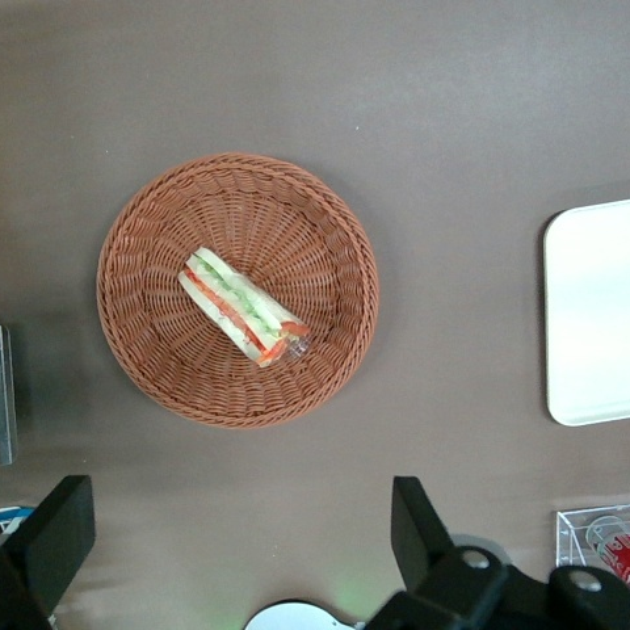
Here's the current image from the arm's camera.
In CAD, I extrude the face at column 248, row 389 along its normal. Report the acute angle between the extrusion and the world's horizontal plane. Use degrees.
50
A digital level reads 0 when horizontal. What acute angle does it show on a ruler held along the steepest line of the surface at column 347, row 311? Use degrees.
59
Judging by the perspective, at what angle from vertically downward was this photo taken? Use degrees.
16
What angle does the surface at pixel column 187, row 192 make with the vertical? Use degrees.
31
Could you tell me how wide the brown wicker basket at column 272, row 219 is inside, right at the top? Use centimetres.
27.5
